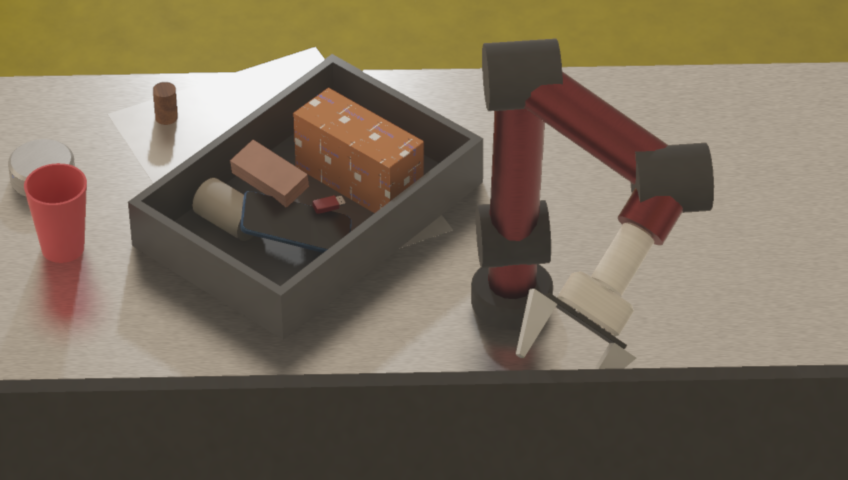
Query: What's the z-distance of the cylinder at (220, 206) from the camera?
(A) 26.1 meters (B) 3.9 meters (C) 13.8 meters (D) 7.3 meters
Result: B
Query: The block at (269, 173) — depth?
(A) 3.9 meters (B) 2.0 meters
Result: A
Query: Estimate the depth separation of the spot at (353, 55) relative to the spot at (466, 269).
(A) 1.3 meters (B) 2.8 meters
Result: A
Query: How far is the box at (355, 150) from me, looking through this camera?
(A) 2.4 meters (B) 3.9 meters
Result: B
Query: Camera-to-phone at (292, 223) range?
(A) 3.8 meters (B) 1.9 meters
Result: A
